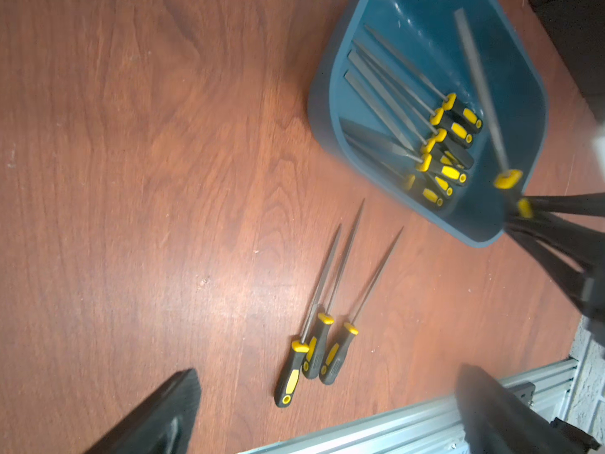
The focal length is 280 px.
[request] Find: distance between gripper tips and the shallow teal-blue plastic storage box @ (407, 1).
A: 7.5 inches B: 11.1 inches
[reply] B
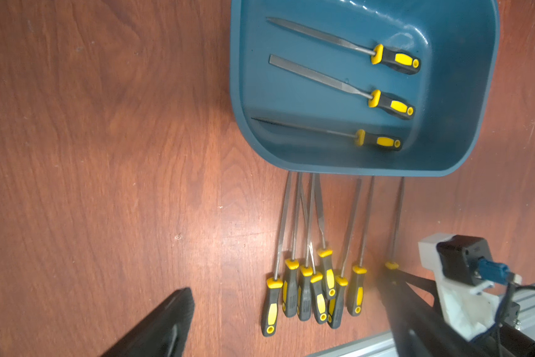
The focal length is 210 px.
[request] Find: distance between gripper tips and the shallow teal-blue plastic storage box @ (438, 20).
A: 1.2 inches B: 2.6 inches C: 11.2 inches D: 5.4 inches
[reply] C
